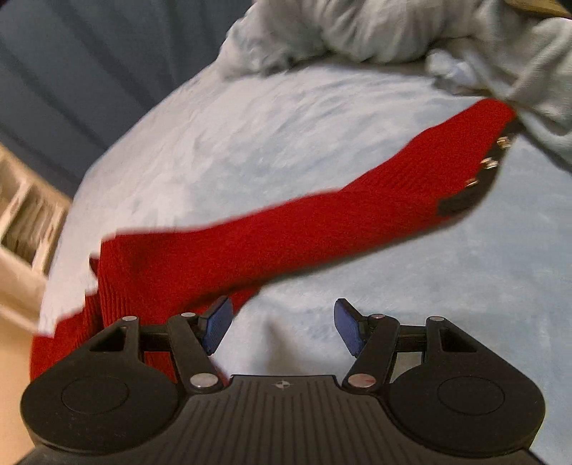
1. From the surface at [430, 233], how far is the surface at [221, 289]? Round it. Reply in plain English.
Close to 7 inches.
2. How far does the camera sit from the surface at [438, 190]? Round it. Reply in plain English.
It's roughly 7 inches from the lens.
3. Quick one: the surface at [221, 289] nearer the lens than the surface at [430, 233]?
no
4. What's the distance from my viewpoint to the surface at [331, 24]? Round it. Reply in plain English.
Estimated at 12 inches.
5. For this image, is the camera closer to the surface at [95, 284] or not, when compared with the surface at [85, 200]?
yes
